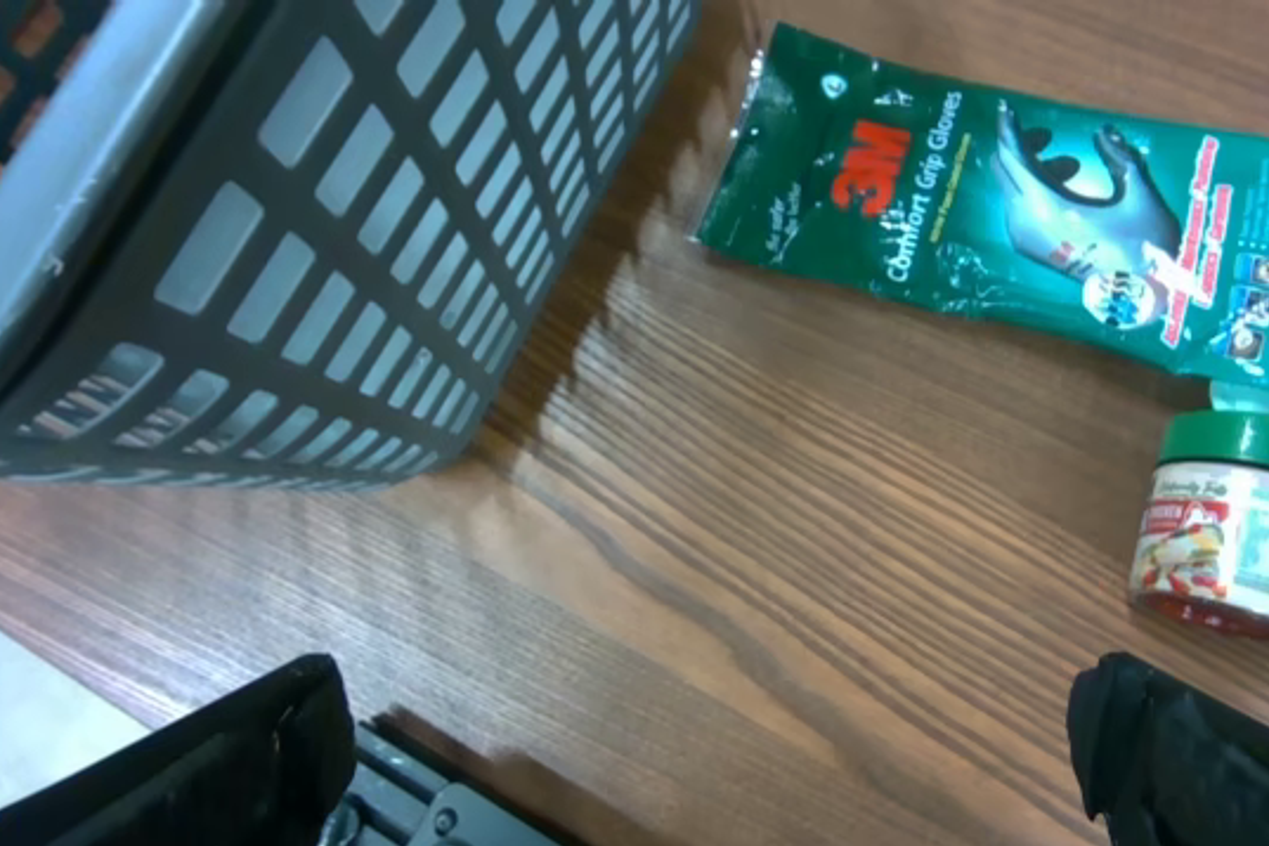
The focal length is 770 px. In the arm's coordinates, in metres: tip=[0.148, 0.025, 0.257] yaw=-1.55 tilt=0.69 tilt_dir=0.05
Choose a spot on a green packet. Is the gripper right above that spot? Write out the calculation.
Green packet: pixel (1137, 235)
Spot straight below the gripper: (732, 635)
Gap right in the picture ~ 0.193 m
Gap up in the picture ~ 0.188 m
Picture right, in the arm's axes = (cos(yaw), sin(yaw)) = (cos(-1.55), sin(-1.55)) = (0.021, -1.000)
Picture up, in the arm's axes = (-sin(yaw), cos(yaw)) = (1.000, 0.021)
Move = gap right * picture right + gap up * picture up = 0.193 * (0.021, -1.000) + 0.188 * (1.000, 0.021) = (0.192, -0.189) m
Goal = tip + move = (0.148, 0.025) + (0.192, -0.189) = (0.340, -0.164) m
Distance to move = sqrt(0.192**2 + (-0.189)**2) = 0.269 m
Lined up (within 0.02 m)? 0.269 >= 0.02, so no
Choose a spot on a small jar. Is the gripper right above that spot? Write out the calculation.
Small jar: pixel (1227, 570)
Spot straight below the gripper: (732, 635)
Gap right in the picture ~ 0.199 m
Gap up in the picture ~ 0.028 m
Picture right, in the arm's axes = (cos(yaw), sin(yaw)) = (cos(-1.55), sin(-1.55)) = (0.021, -1.000)
Picture up, in the arm's axes = (-sin(yaw), cos(yaw)) = (1.000, 0.021)
Move = gap right * picture right + gap up * picture up = 0.199 * (0.021, -1.000) + 0.028 * (1.000, 0.021) = (0.032, -0.198) m
Goal = tip + move = (0.148, 0.025) + (0.032, -0.198) = (0.180, -0.173) m
Distance to move = sqrt(0.032**2 + (-0.198)**2) = 0.201 m
Lined up (within 0.02 m)? 0.201 >= 0.02, so no
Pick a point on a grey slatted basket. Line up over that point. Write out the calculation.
Grey slatted basket: pixel (261, 334)
Spot straight below the gripper: (732, 635)
Gap right in the picture ~ -0.110 m
Gap up in the picture ~ 0.073 m
Picture right, in the arm's axes = (cos(yaw), sin(yaw)) = (cos(-1.55), sin(-1.55)) = (0.021, -1.000)
Picture up, in the arm's axes = (-sin(yaw), cos(yaw)) = (1.000, 0.021)
Move = gap right * picture right + gap up * picture up = -0.110 * (0.021, -1.000) + 0.073 * (1.000, 0.021) = (0.071, 0.112) m
Goal = tip + move = (0.148, 0.025) + (0.071, 0.112) = (0.219, 0.137) m
Distance to move = sqrt(0.071**2 + 0.112**2) = 0.133 m
Already lined up (within 0.02 m)? 0.133 >= 0.02, so no
